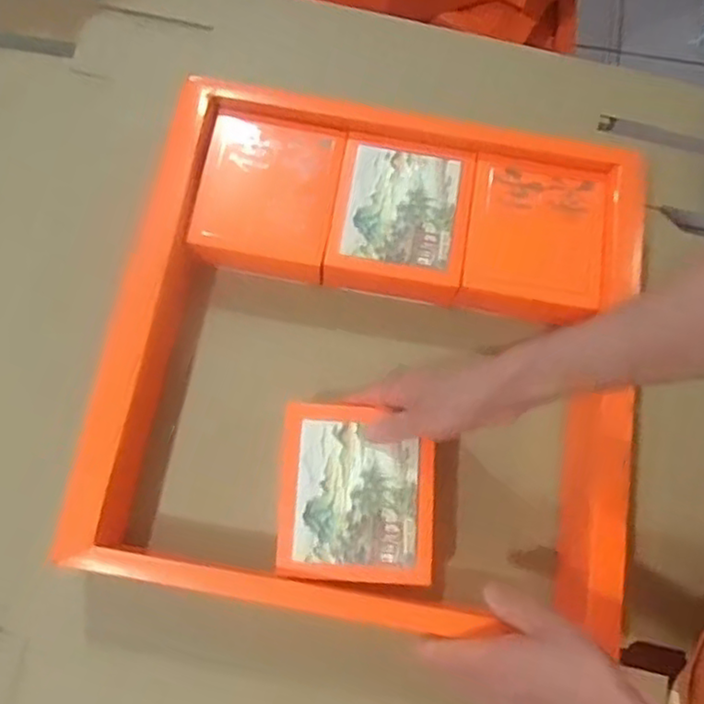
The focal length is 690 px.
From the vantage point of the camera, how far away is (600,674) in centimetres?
39.2

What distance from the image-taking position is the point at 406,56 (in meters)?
0.698

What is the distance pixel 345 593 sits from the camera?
47.8cm

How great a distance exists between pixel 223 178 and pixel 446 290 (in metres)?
0.208

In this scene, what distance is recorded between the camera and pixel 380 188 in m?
0.576

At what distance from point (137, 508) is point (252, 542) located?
94mm

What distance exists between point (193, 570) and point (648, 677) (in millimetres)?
363

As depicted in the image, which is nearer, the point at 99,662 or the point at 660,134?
the point at 99,662

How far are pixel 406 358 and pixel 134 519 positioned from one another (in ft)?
0.848

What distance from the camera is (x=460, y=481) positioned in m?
0.565

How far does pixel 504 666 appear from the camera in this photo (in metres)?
0.420

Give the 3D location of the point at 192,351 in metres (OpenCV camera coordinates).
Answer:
(-0.135, 0.000, 0.578)

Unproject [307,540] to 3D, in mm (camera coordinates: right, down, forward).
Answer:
(-32, 137, 498)

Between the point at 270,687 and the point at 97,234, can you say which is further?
the point at 97,234

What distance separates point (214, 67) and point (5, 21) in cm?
21.0

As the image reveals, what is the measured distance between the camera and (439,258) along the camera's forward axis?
0.559 metres

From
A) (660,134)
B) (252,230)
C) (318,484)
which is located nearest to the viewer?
(318,484)

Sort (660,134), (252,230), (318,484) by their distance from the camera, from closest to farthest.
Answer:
(318,484) < (252,230) < (660,134)

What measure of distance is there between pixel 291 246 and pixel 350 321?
88mm

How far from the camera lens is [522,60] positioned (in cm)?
70.5

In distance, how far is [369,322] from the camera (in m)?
0.603

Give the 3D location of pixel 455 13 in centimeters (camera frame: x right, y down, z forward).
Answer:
(12.7, -41.5, 84.1)
